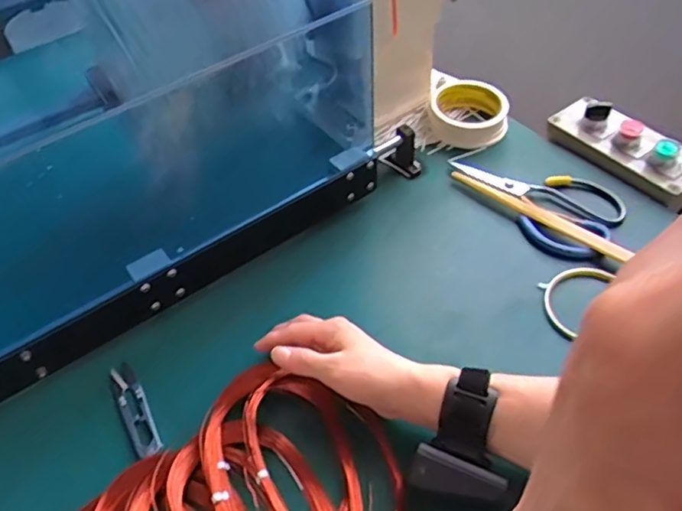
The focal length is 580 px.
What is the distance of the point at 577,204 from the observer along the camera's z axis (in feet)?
2.127

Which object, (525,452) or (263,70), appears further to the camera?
(263,70)

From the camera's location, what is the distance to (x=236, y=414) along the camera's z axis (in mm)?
487

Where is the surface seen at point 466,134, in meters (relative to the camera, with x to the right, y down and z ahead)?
(0.155, -0.151, 0.719)

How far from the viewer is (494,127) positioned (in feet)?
2.439

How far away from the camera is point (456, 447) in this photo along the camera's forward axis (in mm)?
425

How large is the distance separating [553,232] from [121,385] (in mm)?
455

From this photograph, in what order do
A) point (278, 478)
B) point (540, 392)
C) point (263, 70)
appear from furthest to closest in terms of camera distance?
point (263, 70) > point (278, 478) > point (540, 392)

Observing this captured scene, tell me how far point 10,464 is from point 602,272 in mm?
571

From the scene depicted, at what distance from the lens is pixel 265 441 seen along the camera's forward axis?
474mm

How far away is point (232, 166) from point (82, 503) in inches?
14.37

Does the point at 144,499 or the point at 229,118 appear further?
the point at 229,118

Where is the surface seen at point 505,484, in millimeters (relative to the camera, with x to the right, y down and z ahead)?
(118, 164, 416)

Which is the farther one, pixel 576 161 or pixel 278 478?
pixel 576 161

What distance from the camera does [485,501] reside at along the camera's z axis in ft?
1.355

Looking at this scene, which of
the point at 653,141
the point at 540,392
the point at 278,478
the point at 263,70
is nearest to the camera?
the point at 540,392

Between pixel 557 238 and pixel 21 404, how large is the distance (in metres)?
0.545

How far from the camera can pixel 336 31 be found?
0.645 meters

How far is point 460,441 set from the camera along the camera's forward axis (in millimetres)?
426

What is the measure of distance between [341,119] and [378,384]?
42.0 centimetres

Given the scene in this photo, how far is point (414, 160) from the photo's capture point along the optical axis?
704 millimetres

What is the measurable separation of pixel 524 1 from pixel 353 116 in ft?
0.886

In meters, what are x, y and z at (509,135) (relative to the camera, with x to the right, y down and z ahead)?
(0.215, -0.154, 0.738)
